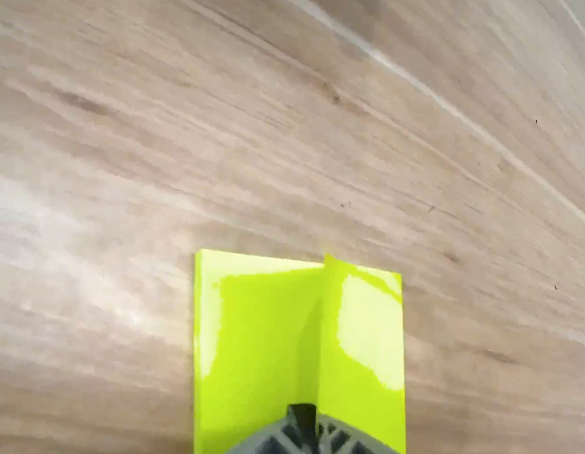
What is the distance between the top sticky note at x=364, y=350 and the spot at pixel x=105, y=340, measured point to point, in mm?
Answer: Around 81 millimetres, point to point.
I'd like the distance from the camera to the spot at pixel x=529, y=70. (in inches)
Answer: The camera is 11 inches from the spot at pixel x=529, y=70.
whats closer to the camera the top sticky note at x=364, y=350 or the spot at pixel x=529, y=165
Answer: Pretty sure it's the top sticky note at x=364, y=350.
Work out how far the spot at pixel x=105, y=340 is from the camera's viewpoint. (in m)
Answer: Approximately 0.10 metres.
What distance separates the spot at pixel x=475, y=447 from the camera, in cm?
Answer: It's 17 centimetres away.
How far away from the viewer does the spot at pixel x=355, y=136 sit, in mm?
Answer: Estimated at 163 millimetres.
